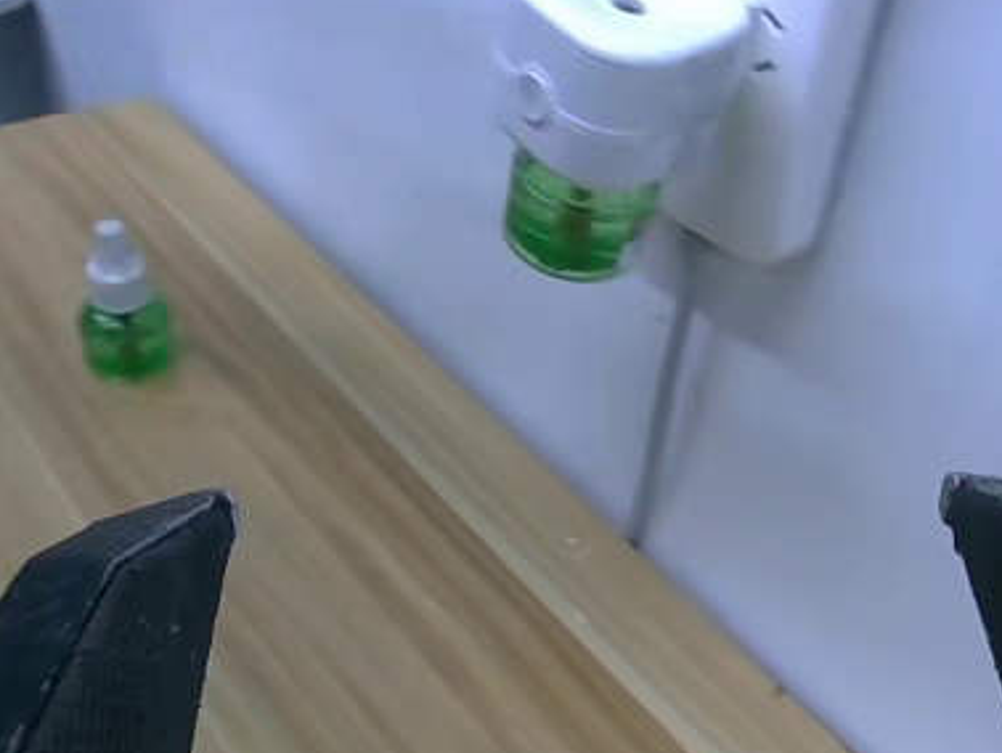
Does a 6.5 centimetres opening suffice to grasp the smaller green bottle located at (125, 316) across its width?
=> yes
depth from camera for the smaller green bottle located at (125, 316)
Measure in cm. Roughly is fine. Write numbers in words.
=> forty-eight centimetres
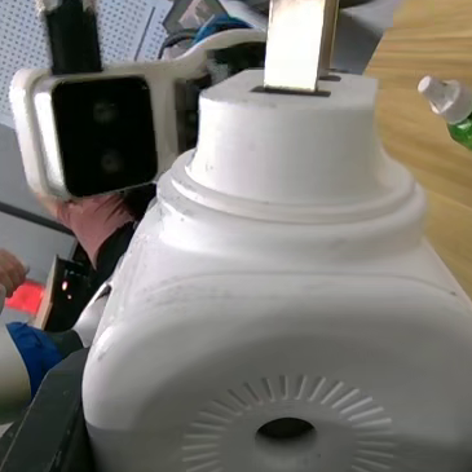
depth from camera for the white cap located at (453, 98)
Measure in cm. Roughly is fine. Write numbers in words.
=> thirty-seven centimetres
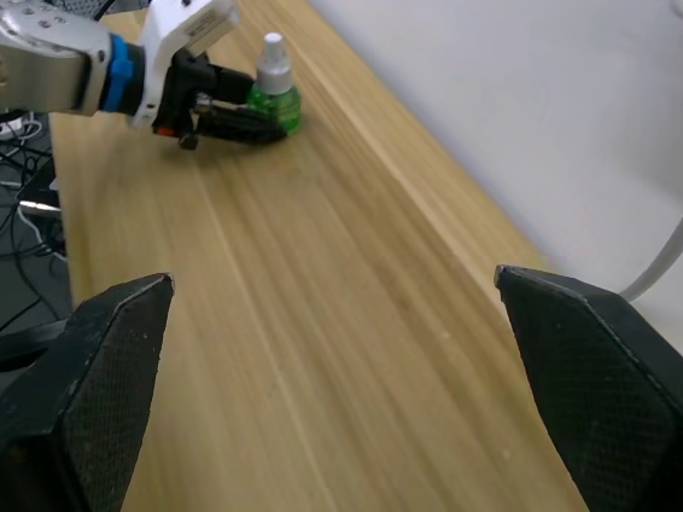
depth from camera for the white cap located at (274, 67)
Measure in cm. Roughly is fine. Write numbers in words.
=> thirty-five centimetres
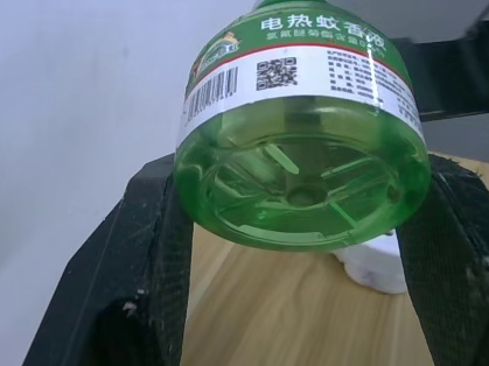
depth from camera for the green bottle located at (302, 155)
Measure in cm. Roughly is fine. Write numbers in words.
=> seven centimetres
